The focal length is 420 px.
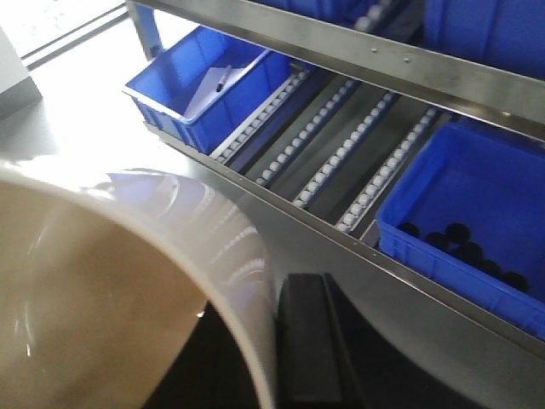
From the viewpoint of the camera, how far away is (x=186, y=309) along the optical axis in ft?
0.525

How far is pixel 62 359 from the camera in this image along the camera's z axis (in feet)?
0.504

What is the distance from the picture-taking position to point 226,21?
2.873 ft

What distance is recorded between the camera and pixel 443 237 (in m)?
0.988

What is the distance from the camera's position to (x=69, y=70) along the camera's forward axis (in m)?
2.262

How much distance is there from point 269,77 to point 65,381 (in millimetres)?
1318

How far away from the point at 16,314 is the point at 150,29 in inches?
56.34

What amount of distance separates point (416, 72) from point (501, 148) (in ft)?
1.719

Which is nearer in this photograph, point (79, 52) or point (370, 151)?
point (370, 151)

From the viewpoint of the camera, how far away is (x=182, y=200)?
101 millimetres

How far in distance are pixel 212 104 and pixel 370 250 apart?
0.628 meters

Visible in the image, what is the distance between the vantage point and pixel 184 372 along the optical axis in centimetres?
8.0

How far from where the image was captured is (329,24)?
678 millimetres

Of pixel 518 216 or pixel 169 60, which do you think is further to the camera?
pixel 169 60

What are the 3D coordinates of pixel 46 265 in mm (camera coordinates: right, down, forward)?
(-82, 27, 153)

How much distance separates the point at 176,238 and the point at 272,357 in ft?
0.104

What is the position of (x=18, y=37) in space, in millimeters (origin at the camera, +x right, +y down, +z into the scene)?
(-1353, -814, 2253)

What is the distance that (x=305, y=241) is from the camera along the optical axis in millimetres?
1283

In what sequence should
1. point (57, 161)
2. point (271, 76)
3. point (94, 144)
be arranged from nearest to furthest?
point (57, 161), point (271, 76), point (94, 144)

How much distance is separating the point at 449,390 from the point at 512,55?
59.4 centimetres

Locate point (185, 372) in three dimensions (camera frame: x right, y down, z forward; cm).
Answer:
(-1.7, 3.4, 8.0)

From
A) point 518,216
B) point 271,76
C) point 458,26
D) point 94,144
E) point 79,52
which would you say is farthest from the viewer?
point 79,52
